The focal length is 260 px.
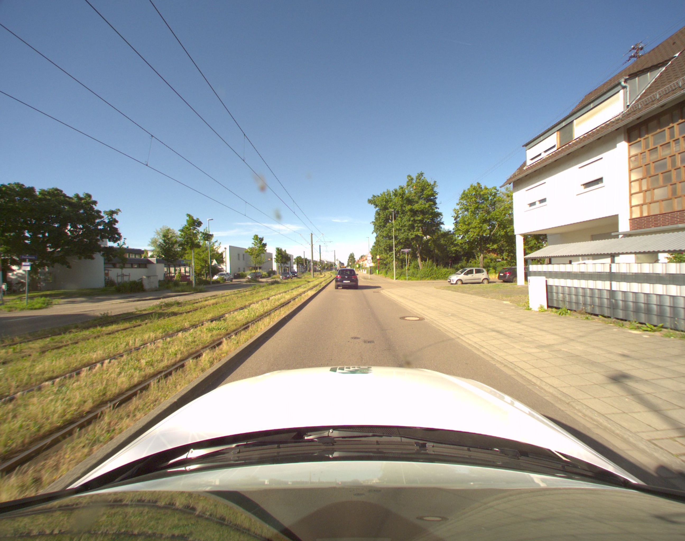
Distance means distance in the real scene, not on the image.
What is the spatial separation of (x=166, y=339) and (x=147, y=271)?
132 feet

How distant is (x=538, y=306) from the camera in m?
7.49

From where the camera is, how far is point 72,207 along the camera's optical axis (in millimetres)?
21567

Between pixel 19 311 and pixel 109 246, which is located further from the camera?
pixel 109 246

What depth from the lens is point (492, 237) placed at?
3114cm

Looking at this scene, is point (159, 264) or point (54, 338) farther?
point (159, 264)

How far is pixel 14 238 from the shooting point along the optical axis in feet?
63.8

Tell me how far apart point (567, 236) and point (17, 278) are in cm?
4959

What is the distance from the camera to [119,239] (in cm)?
2263

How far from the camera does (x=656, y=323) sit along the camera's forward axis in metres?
4.97

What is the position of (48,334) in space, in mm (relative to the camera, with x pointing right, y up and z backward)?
(-8112, -1752, -6967)

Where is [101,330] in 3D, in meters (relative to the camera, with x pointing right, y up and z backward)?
(-6.84, -1.70, -7.14)

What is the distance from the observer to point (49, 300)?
16.8m

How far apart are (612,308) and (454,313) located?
142 inches

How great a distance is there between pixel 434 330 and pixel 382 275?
34800 mm

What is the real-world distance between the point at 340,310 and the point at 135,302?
15889 mm

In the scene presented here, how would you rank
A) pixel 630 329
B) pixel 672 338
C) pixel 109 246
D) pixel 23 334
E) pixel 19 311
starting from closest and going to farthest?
pixel 672 338 < pixel 630 329 < pixel 23 334 < pixel 19 311 < pixel 109 246

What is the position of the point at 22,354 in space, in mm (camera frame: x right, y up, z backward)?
(-6593, -1712, -5210)

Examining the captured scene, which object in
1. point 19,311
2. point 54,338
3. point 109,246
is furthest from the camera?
point 109,246

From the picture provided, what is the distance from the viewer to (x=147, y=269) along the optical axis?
3725 cm

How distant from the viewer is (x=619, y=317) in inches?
226

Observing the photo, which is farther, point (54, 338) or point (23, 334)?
point (23, 334)

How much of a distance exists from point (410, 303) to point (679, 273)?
7692mm
